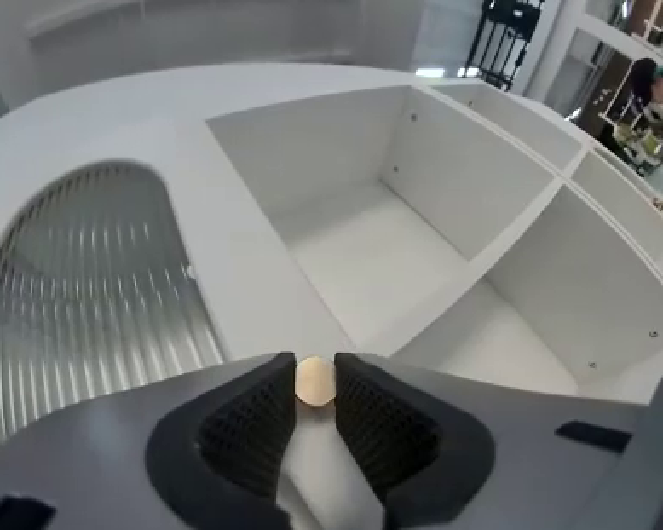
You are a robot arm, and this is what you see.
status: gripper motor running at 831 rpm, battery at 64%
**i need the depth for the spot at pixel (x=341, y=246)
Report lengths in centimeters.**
approx. 48.0 cm

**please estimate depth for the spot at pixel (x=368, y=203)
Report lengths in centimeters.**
approx. 54.9 cm

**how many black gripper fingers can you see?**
two fingers

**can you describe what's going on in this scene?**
a gripper with two black fingers is holding or lined up with a small round beige piece. behind it is a white cabinet with open, empty compartments and a ribbed, see-through arched panel. there's some clutter in the background at the upper right.

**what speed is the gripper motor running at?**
the gripper motor is running at 831 rpm.

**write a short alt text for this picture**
a black two-fingered gripper at a small beige round piece in front of a white cabinet with empty shelves.

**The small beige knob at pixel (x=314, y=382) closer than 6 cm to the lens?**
no

